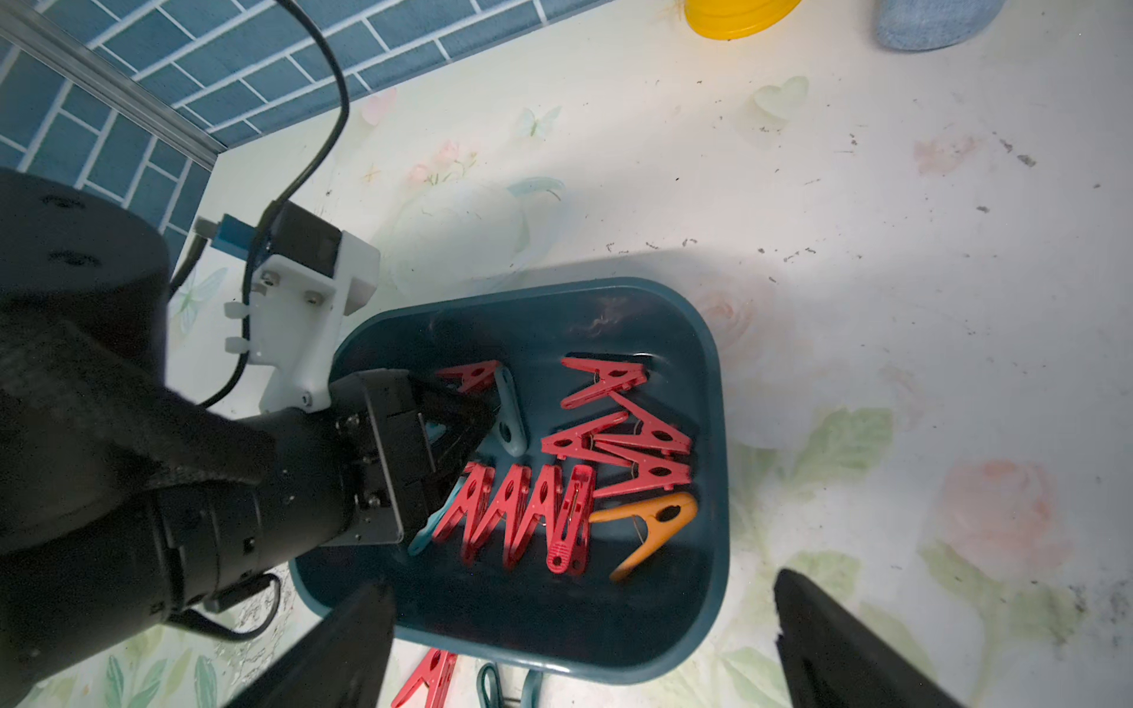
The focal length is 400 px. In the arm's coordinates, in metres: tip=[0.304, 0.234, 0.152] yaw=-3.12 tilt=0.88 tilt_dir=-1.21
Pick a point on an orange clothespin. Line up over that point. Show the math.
Orange clothespin: at (649, 521)
Going straight down, the gripper lands at: (669, 557)
Offset right in the image ≈ -0.008 m
Offset up in the image ≈ 0.017 m
Image right, in the arm's axes = (cos(yaw), sin(yaw)) = (cos(-3.12), sin(-3.12)) = (-1.000, -0.022)
Image up, in the arm's axes = (-sin(yaw), cos(yaw)) = (0.022, -1.000)
Move = offset right × image right + offset up × image up = -0.008 × (-1.000, -0.022) + 0.017 × (0.022, -1.000) = (0.008, -0.017) m
Goal = tip + move = (0.304, 0.234) + (0.008, -0.017) = (0.312, 0.217) m
Distance to move = √(0.008² + (-0.017)²) = 0.019 m
Lined up before moving (within 0.02 m)? 0.019 < 0.02, so yes
